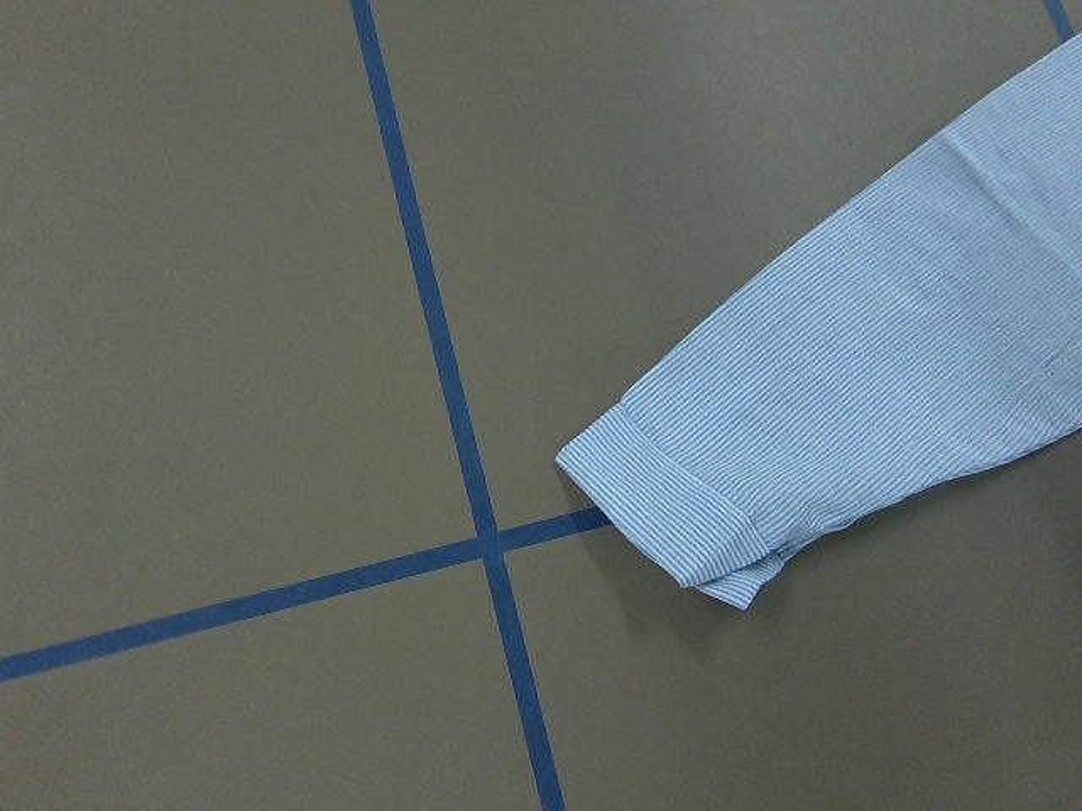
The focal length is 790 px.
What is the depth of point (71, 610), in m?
0.347
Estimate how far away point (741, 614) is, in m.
0.372
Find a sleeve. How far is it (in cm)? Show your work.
Location: (900, 355)
Endpoints: (807, 234), (988, 466)
Apparent size = sqrt((988 - 807)^2 + (466 - 234)^2) = 294 px
Real size: about 14.8 cm
Distance from the camera = focal length * real size / apparent size = 790 * 14.8 / 294 = 39.8 cm
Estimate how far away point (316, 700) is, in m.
0.348
